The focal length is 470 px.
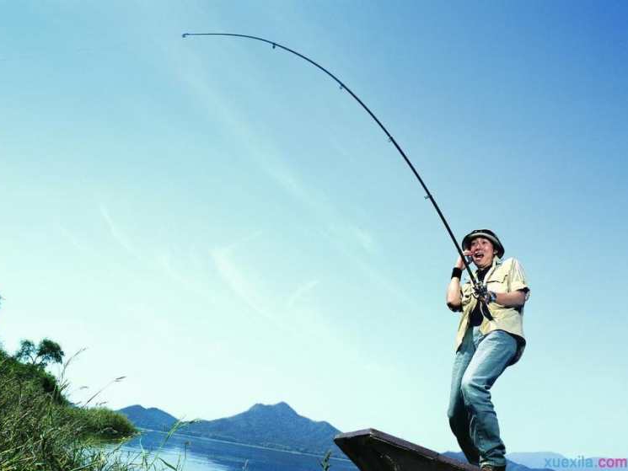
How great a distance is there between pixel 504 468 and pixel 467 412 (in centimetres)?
69

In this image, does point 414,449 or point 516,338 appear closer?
point 414,449

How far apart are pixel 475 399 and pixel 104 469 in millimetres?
3945

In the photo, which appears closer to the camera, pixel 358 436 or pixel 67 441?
pixel 358 436

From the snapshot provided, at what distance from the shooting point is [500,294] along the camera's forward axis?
4.70m

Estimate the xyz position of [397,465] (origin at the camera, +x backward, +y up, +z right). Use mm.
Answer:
(-3127, -1537, 558)

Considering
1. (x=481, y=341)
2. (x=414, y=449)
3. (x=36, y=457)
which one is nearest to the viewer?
(x=414, y=449)

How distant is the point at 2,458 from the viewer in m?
4.03

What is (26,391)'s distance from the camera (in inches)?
212

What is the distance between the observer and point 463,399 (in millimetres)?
4678

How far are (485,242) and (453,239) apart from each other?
1.25ft

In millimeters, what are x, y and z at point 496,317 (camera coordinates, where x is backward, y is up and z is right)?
(-4683, -819, 1820)

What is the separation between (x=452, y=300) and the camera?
5.38m

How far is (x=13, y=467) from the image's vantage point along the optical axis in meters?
3.65

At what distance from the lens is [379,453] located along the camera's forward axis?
10.3 ft

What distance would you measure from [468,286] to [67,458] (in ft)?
14.9

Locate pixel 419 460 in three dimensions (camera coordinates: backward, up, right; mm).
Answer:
(-3128, -1503, 704)

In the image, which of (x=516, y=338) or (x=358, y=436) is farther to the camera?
(x=516, y=338)

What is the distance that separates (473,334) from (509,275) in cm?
75

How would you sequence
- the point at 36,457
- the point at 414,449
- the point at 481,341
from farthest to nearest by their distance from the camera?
the point at 481,341, the point at 36,457, the point at 414,449

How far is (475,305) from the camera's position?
5.13m

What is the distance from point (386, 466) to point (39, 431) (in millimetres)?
3553

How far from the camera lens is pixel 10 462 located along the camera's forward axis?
379cm
